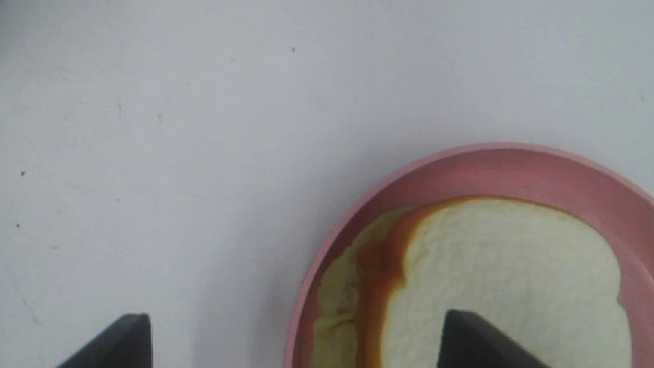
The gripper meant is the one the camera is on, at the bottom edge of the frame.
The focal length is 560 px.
Distance from the claw tips to the pink plate at [476, 161] is estimated at 7 inches.
For alignment with the sandwich at [496, 296], the direction of travel is right.
Depth-wise, along the approach, the sandwich at [496, 296] lies in front of the fingers by 3 inches.
